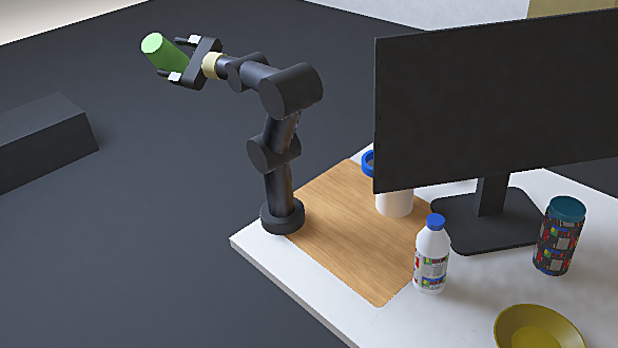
Q1. Estimate the camera's range to the plate at 540,343.
A1. 82.0 cm

Q2. Which has more distance from the camera: the cup at 165,54 or the monitor at 507,110?
A2. The cup

Q3. How far does the camera sit from the bottle at 431,256?
A3. 85.0 cm

Q4. Give the depth of the point at 543,339 relative to the camera.
A4. 82.5 cm

Q5. If I'm looking through this camera, how far away is the point at 249,195?
A5. 248.6 cm

Q6. Depth order question: does the point at 457,169 come after the point at 364,171 going away from the camera?
A6. No

